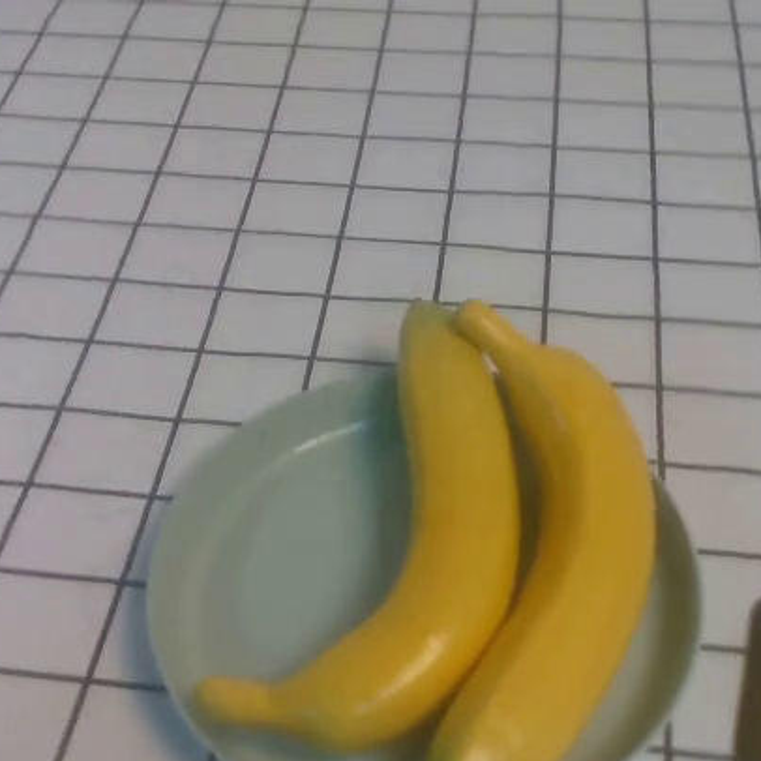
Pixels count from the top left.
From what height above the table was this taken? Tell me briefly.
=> The camera is at 0.329m.
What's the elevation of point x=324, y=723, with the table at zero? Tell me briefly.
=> Its height is 0.034m.
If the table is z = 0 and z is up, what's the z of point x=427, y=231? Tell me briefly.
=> It's 0.000m up.
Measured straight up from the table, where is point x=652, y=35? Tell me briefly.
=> Its height is 0.000m.
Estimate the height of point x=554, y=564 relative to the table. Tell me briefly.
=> Its height is 0.042m.
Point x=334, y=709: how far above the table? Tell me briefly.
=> It's 0.036m up.
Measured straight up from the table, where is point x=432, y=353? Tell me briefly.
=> Its height is 0.041m.
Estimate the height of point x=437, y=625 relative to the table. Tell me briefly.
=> It's 0.043m up.
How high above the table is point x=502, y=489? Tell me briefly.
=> It's 0.040m up.
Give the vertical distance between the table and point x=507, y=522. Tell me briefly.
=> Its height is 0.039m.
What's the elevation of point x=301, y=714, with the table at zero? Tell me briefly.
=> It's 0.033m up.
